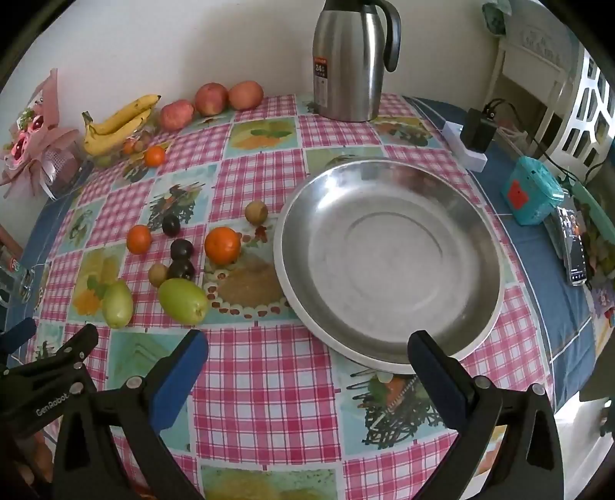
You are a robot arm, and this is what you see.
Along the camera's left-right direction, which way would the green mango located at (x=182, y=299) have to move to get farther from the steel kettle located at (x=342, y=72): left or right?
Left.

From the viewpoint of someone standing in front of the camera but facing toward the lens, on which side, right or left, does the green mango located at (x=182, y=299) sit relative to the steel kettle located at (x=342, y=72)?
Right.

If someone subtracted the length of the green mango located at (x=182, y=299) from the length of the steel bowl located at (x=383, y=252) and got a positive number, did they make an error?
No.

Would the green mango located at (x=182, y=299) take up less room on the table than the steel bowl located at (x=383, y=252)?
Yes.

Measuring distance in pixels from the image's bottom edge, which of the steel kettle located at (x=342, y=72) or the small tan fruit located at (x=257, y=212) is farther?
The steel kettle.

